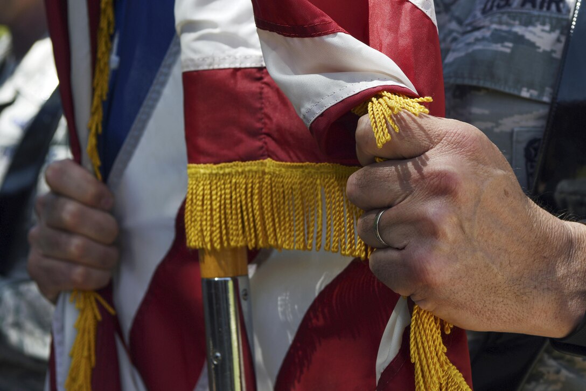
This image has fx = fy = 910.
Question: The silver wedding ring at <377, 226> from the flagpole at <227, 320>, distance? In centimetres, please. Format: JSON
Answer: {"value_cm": 15.1}

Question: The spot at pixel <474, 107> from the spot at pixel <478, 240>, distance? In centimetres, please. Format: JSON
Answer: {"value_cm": 21.2}

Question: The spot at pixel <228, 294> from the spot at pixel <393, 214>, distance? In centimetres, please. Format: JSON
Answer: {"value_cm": 15.8}

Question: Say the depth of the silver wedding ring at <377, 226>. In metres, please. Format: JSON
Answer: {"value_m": 0.577}

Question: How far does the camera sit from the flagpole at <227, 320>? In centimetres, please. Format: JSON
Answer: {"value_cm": 66.4}

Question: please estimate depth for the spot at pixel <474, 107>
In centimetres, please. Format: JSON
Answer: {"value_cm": 74.5}

